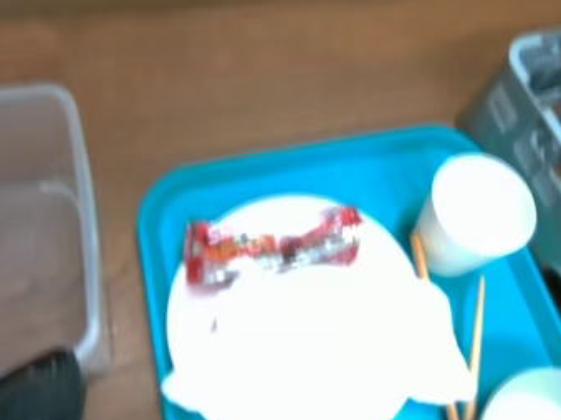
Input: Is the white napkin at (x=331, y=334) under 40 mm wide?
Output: No.
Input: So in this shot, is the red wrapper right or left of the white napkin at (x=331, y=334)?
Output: left
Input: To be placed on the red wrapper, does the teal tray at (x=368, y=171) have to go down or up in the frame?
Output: down
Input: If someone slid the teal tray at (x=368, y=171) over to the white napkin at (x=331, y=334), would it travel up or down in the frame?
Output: down
